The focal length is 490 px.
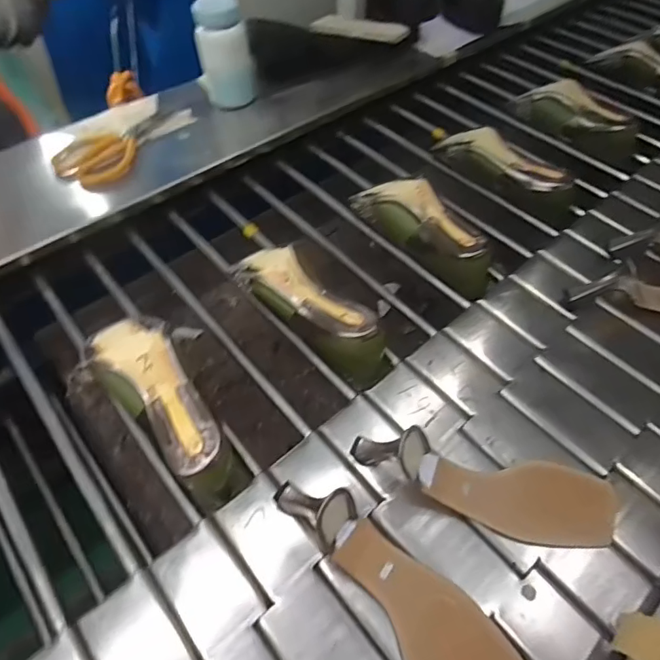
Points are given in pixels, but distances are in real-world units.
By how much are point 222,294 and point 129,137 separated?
270 millimetres

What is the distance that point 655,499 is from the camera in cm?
45.2

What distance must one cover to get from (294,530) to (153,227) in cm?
46.4

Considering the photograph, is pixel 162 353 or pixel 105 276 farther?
pixel 105 276

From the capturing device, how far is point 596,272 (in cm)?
64.3

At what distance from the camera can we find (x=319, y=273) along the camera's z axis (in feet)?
2.67

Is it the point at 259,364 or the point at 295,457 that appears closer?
the point at 295,457

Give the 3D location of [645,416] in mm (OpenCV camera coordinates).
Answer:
(330, 90, 499)

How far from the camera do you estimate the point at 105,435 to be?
68.1cm

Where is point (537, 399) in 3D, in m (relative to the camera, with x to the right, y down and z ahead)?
(0.225, 0.074, 0.521)

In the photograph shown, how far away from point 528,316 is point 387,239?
20.5 cm

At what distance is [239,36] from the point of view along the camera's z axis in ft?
2.36

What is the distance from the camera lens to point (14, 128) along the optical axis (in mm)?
845

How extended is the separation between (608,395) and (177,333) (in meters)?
0.61

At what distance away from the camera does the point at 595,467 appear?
47.2cm

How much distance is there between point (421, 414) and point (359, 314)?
0.406 feet

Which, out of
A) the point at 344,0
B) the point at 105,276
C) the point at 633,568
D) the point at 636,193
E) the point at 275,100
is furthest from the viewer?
the point at 344,0

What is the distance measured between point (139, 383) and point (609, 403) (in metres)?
0.48

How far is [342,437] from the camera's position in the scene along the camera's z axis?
50.1cm

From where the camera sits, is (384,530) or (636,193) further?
(636,193)

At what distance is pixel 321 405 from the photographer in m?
0.74

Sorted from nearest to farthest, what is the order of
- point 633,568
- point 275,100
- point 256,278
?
point 633,568 → point 256,278 → point 275,100

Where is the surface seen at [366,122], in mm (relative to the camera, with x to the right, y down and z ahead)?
(63, -350, 820)
